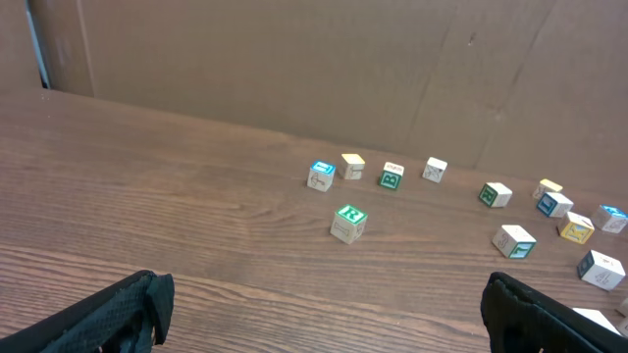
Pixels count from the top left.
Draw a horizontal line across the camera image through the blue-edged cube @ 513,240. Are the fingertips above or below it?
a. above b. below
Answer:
b
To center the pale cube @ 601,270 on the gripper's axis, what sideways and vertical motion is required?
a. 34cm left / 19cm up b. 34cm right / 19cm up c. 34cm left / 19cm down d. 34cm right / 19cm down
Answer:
d
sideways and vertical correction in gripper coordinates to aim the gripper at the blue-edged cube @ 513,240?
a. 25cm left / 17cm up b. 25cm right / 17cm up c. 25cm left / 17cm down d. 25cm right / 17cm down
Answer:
d
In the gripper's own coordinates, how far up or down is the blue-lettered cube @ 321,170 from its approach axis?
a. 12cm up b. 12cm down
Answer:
b
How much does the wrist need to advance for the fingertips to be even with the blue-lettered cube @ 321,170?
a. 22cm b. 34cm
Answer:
b
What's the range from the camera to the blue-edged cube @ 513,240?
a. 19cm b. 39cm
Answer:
b
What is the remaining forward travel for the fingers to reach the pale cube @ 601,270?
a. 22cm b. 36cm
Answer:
a
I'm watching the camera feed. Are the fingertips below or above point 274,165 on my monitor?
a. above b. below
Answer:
b
